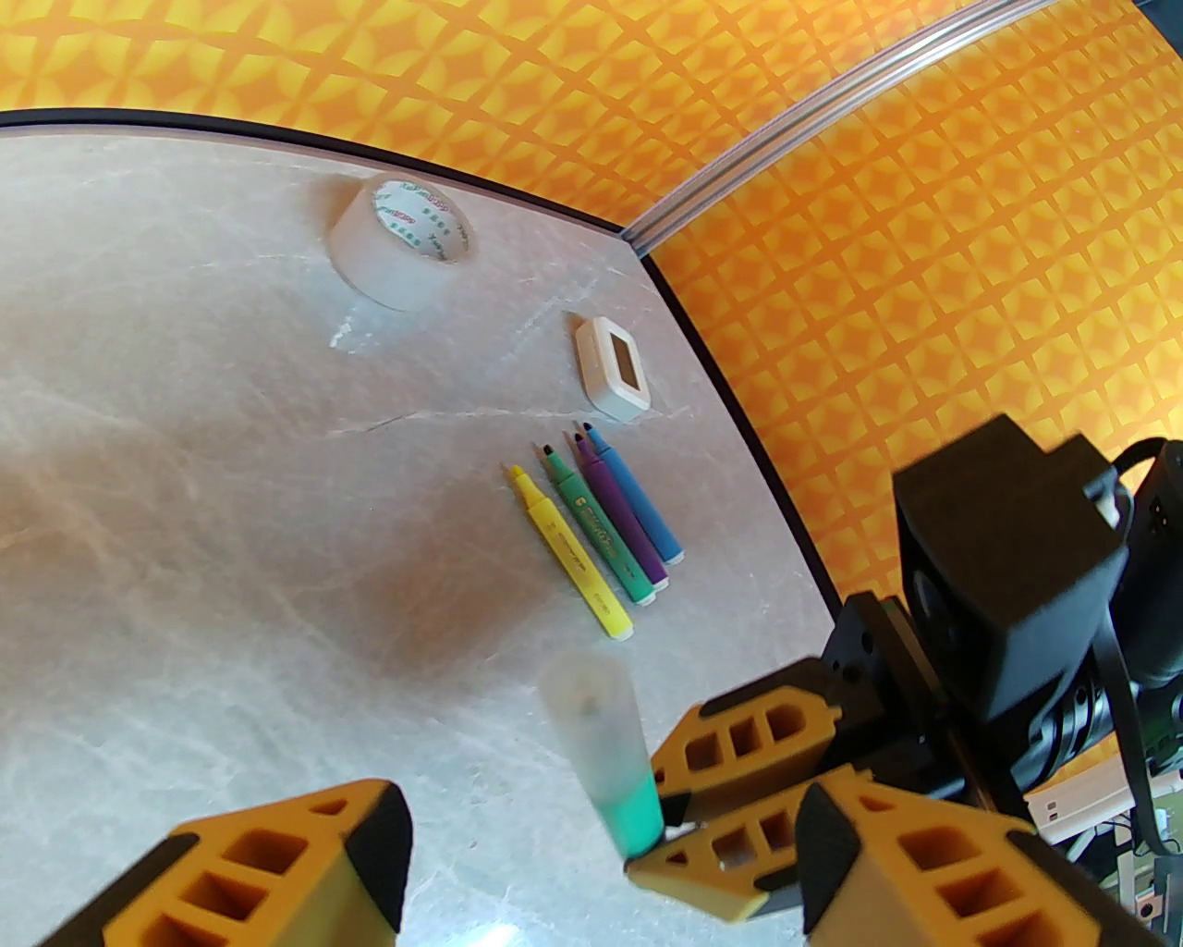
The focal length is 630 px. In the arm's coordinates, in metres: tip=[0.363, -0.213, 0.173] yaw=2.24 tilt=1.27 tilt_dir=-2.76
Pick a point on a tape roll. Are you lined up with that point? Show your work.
Tape roll: pixel (392, 238)
Where the gripper would land, going straight down: (260, 826)
Offset right in the picture ≈ -0.031 m, ignoring height (the point only appears right of the landing spot because of the viewpoint)
Offset up in the picture ≈ 0.299 m
Picture right, in the arm's axes = (cos(yaw), sin(yaw)) = (cos(2.24), sin(2.24)) = (-0.620, 0.784)
Picture up, in the arm's axes = (-sin(yaw), cos(yaw)) = (-0.784, -0.620)
Move = offset right * picture right + offset up * picture up = -0.031 * (-0.620, 0.784) + 0.299 * (-0.784, -0.620) = (-0.215, -0.210) m
Goal = tip + move = (0.363, -0.213) + (-0.215, -0.210) = (0.148, -0.423) m
Distance to move = sqrt((-0.215)^2 + (-0.210)^2) = 0.301 m
Lined up (within 0.02 m)? 0.301 >= 0.02, so no
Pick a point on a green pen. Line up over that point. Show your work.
Green pen: pixel (585, 508)
Where the gripper would land, going straight down: (260, 826)
Offset right in the picture ≈ 0.159 m
Offset up in the picture ≈ 0.225 m
Picture right, in the arm's axes = (cos(yaw), sin(yaw)) = (cos(2.24), sin(2.24)) = (-0.620, 0.784)
Picture up, in the arm's axes = (-sin(yaw), cos(yaw)) = (-0.784, -0.620)
Move = offset right * picture right + offset up * picture up = 0.159 * (-0.620, 0.784) + 0.225 * (-0.784, -0.620) = (-0.275, -0.015) m
Goal = tip + move = (0.363, -0.213) + (-0.275, -0.015) = (0.088, -0.228) m
Distance to move = sqrt((-0.275)^2 + (-0.015)^2) = 0.275 m
Lined up to begin with (within 0.02 m)? 0.275 >= 0.02, so no
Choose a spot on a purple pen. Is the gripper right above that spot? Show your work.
Purple pen: pixel (593, 468)
Where the gripper would land, going straight down: (260, 826)
Offset right in the picture ≈ 0.167 m
Offset up in the picture ≈ 0.262 m
Picture right, in the arm's axes = (cos(yaw), sin(yaw)) = (cos(2.24), sin(2.24)) = (-0.620, 0.784)
Picture up, in the arm's axes = (-sin(yaw), cos(yaw)) = (-0.784, -0.620)
Move = offset right * picture right + offset up * picture up = 0.167 * (-0.620, 0.784) + 0.262 * (-0.784, -0.620) = (-0.309, -0.032) m
Goal = tip + move = (0.363, -0.213) + (-0.309, -0.032) = (0.054, -0.245) m
Distance to move = sqrt((-0.309)^2 + (-0.032)^2) = 0.311 m
Lined up (within 0.02 m)? 0.311 >= 0.02, so no
